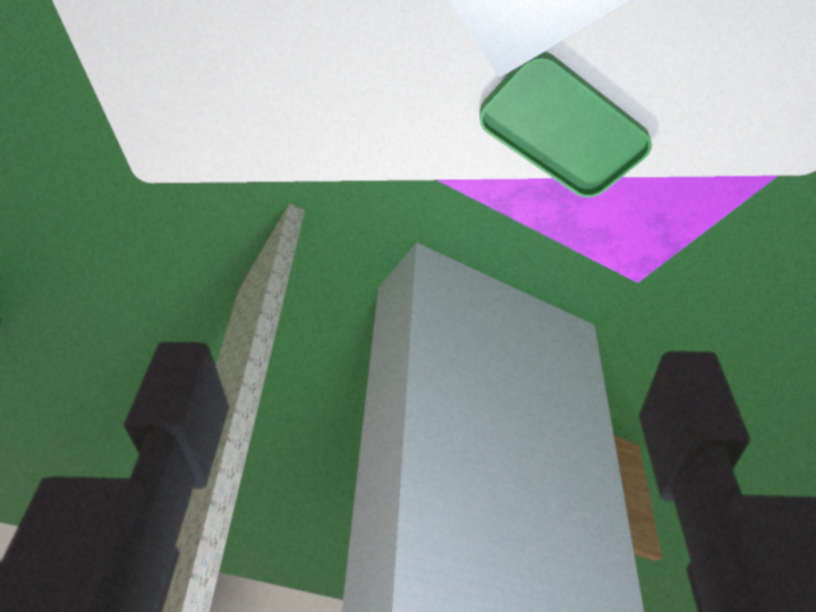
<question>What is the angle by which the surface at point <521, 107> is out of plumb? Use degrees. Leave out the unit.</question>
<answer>90</answer>
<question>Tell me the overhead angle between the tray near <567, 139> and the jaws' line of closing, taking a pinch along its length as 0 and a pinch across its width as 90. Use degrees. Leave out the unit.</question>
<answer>36</answer>
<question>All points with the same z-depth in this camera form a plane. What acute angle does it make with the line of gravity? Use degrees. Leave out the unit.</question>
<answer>41</answer>
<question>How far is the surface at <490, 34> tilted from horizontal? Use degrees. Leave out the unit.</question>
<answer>0</answer>
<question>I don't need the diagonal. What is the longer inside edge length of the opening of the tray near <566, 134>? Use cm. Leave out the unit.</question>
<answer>14.2</answer>
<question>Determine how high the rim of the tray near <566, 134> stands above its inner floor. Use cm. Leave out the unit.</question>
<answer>0.9</answer>
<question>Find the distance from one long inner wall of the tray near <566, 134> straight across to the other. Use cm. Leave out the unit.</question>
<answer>7.7</answer>
